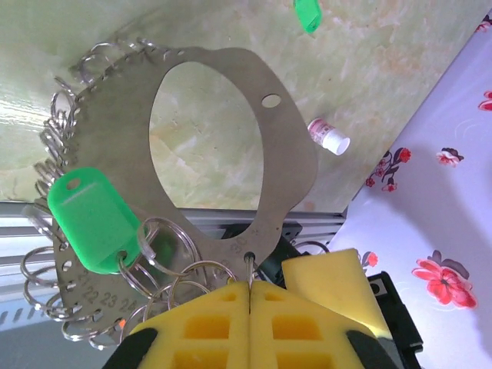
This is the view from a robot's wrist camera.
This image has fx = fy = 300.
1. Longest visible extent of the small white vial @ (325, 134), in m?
0.06
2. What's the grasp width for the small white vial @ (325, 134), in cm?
3
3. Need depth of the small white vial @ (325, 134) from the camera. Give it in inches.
15
